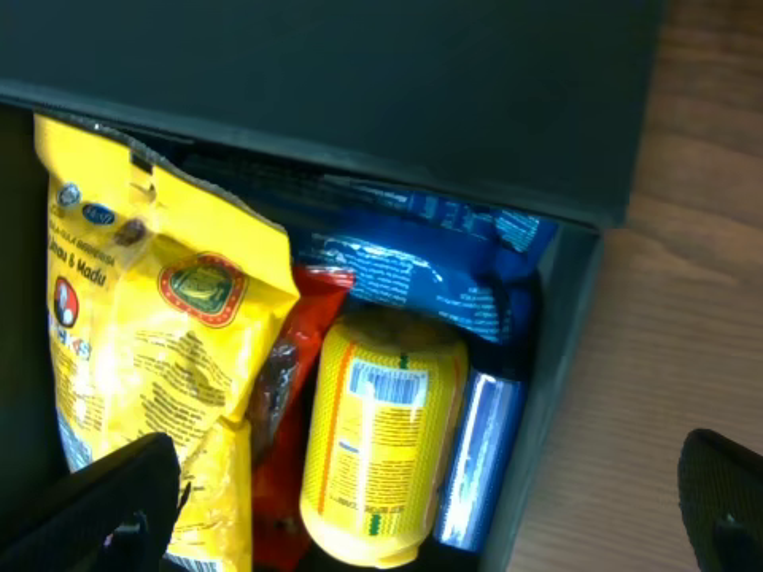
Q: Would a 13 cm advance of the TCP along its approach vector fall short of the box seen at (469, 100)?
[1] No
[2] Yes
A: 1
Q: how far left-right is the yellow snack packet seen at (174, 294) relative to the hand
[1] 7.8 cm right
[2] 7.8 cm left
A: 2
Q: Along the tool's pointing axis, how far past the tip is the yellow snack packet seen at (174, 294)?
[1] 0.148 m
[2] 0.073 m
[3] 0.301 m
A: 2
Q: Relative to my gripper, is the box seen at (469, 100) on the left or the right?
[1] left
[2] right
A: 2
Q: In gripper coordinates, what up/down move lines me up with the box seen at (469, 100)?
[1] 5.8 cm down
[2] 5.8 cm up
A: 2
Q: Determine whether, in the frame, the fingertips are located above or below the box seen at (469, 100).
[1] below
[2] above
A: 1
